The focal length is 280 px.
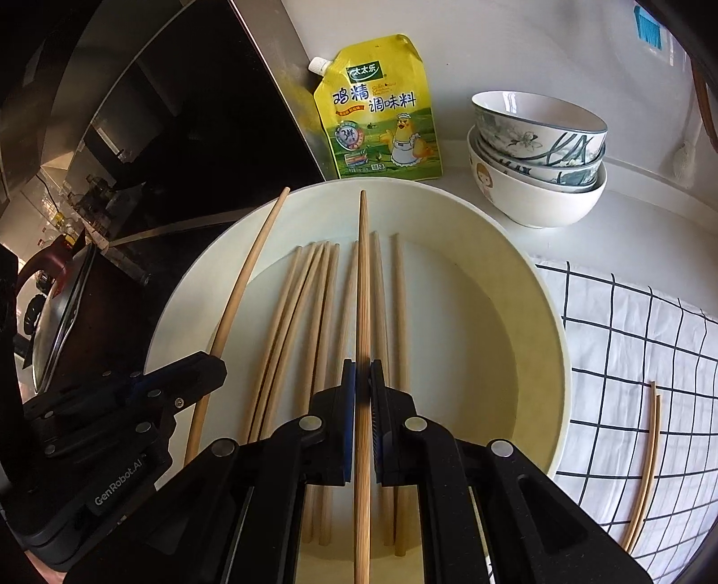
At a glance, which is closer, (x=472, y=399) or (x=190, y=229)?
(x=472, y=399)

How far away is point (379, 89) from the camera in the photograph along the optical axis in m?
0.226

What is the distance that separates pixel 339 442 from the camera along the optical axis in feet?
0.246

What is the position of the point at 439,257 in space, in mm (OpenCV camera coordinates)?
(61, -38, 208)

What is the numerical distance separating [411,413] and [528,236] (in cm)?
22.7

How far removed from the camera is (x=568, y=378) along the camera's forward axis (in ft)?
0.315

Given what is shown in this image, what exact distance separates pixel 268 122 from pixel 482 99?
0.203 m

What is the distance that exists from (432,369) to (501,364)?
0.154 ft

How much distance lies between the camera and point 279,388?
0.194 meters

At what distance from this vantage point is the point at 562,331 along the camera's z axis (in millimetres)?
106

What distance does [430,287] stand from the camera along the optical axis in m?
0.200

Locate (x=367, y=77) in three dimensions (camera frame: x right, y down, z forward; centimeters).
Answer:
(0.7, -24.2, 21.7)

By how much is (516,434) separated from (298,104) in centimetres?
33.2

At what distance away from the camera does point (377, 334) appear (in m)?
0.191

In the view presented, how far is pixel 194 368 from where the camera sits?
0.119 metres

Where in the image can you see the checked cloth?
(628, 342)

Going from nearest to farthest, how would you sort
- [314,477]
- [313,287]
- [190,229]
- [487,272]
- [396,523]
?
[314,477]
[396,523]
[487,272]
[313,287]
[190,229]

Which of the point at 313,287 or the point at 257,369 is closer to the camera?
the point at 257,369
